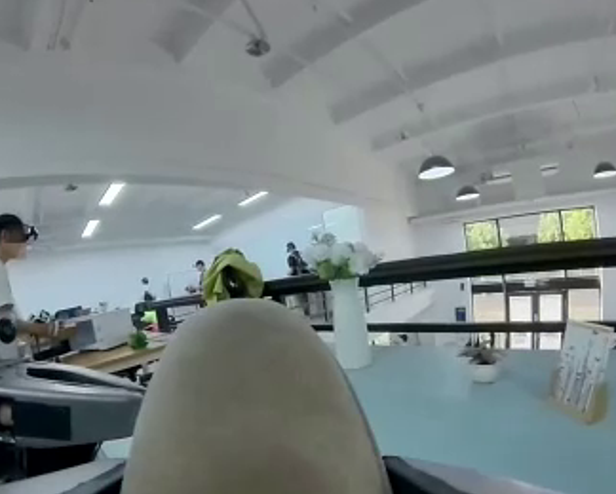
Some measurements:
Q: Can you tell how far the case at (253, 464) is from the camera? Report lengths in centimetres. Answer in JSON.
A: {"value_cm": 6.5}
Q: Can you tell how far the point at (506, 160) is from the camera? Report lengths in centimetres. Answer in JSON.
A: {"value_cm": 561.6}
Q: Can you tell how far the point at (327, 460) is from the camera? Report lengths in centimetres. Answer in JSON.
A: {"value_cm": 7.1}
Q: Can you tell how far the point at (130, 335) is from the camera? Report lengths in centimetres. Answer in JSON.
A: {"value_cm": 143.9}
Q: Can you tell how far the point at (371, 266) is from the camera? Report lengths in centimetres. Answer in JSON.
A: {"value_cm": 71.3}
Q: Can you tell how far the point at (402, 314) is from the camera? Report lengths in centimetres. Answer in JSON.
A: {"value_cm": 499.9}
Q: Say the depth of the point at (65, 86). Report lengths in centimetres. Answer in JSON.
A: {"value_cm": 197.6}
